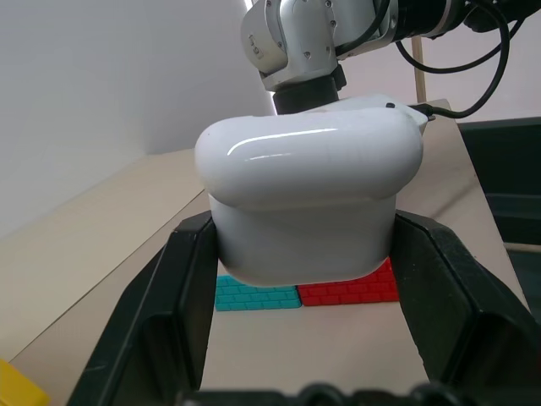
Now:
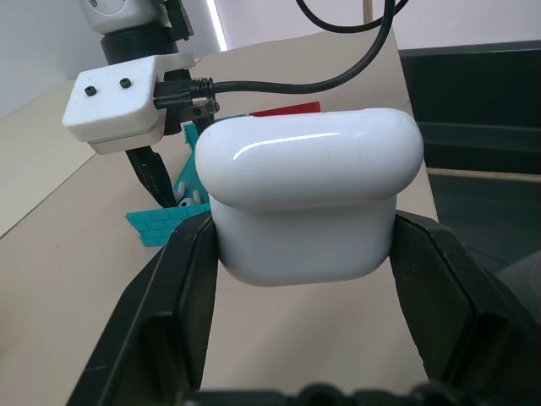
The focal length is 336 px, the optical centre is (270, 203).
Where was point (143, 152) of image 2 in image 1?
hidden
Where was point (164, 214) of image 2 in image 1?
hidden
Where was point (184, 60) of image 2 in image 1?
hidden
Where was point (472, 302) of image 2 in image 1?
on the gripper
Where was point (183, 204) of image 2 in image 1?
hidden
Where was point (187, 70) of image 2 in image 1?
hidden
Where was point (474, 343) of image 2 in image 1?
on the gripper
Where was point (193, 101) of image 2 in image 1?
hidden
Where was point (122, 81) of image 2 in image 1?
hidden
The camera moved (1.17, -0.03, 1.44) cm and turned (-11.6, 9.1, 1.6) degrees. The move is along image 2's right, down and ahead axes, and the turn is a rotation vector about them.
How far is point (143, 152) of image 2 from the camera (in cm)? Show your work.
In image 1: hidden, so can't triangulate
Estimated depth ~ 22.1 cm
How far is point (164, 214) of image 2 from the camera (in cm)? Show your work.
In image 1: hidden, so can't triangulate
Estimated depth ~ 22.9 cm
